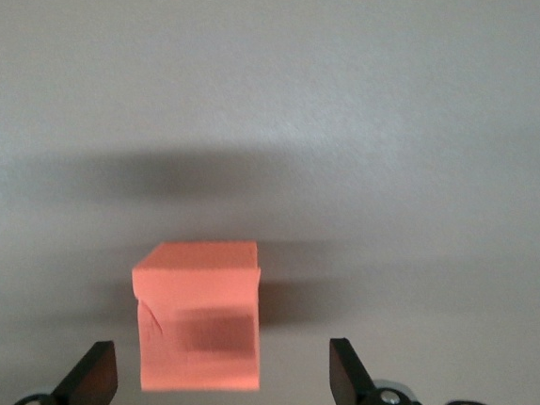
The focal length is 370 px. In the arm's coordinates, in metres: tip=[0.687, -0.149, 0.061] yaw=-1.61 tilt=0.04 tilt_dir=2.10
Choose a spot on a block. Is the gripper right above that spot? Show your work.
Block: pixel (196, 288)
Spot straight below the gripper: (226, 334)
Error right in the image ≈ -0.014 m
Error up in the image ≈ 0.023 m
Image right, in the arm's axes = (cos(yaw), sin(yaw)) = (cos(-1.61), sin(-1.61)) = (-0.039, -0.999)
Image up, in the arm's axes = (-sin(yaw), cos(yaw)) = (0.999, -0.039)
Move = error right × image right + error up × image up = -0.014 × (-0.039, -0.999) + 0.023 × (0.999, -0.039) = (0.024, 0.013) m
Goal = tip + move = (0.687, -0.149) + (0.024, 0.013) = (0.711, -0.136) m
Distance to move = √(0.024² + 0.013²) = 0.027 m
Lined up (within 0.02 m)? 0.027 ≥ 0.02, so no
